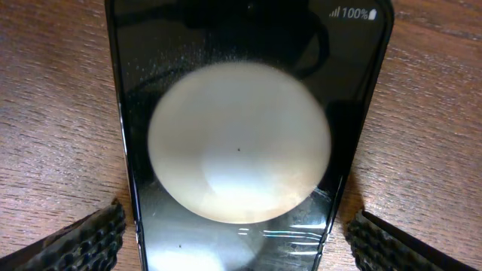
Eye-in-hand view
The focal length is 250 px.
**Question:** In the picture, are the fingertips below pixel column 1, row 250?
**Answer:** no

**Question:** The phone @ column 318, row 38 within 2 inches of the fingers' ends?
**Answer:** no

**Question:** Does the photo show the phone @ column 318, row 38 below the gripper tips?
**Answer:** no

